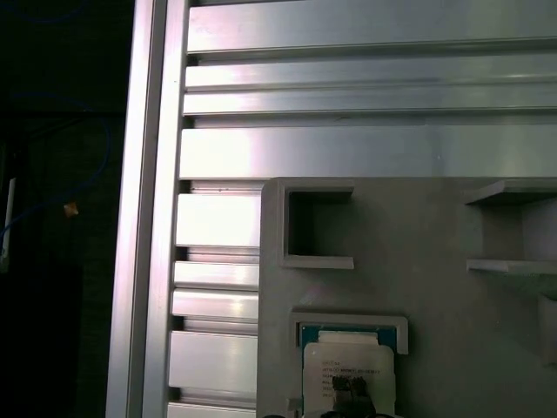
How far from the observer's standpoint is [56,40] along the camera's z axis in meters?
1.234

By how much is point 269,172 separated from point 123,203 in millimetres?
85

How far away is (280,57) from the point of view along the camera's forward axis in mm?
197

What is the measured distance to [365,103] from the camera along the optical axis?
0.191 meters

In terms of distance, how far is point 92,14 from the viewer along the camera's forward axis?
1.231 m

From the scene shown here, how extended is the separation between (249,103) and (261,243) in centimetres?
8.0

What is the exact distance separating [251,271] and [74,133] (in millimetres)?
1271

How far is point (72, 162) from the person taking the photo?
1194mm

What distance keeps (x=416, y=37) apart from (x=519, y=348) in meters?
0.170

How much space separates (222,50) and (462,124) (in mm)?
143

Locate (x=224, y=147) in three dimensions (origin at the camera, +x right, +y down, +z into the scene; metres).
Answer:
(-0.031, -0.037, 0.194)

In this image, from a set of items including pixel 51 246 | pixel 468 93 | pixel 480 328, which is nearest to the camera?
pixel 480 328

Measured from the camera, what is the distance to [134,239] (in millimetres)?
193

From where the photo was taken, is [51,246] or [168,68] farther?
[51,246]

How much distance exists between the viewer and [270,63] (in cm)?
19.8

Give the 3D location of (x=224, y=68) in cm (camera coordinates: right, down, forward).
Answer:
(-3.2, -8.3, 19.8)

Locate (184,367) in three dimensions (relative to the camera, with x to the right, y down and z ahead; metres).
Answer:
(-0.053, 0.086, 0.191)

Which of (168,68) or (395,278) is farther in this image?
(168,68)

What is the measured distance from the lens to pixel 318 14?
19.4cm

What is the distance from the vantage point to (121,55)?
121.3 cm

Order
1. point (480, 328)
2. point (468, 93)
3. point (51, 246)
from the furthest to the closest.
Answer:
point (51, 246), point (468, 93), point (480, 328)

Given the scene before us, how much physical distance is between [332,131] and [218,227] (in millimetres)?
83
